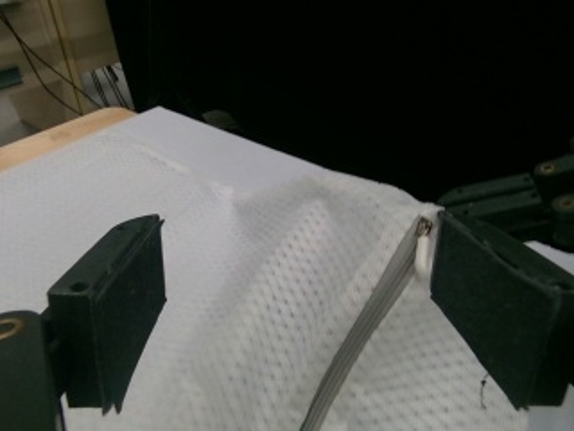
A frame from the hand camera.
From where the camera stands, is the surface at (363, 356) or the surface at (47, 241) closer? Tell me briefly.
the surface at (363, 356)
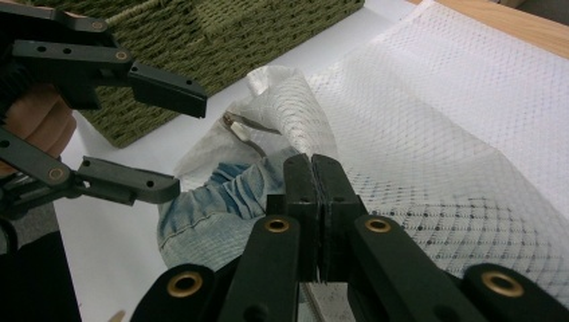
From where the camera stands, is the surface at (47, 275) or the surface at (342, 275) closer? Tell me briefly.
the surface at (342, 275)
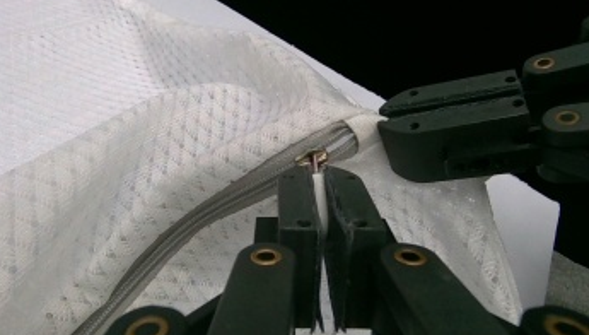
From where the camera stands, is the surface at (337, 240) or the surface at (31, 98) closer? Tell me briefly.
the surface at (337, 240)
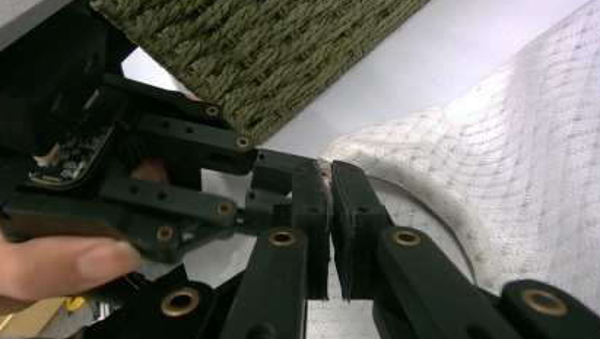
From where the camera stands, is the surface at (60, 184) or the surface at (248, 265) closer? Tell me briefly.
the surface at (248, 265)
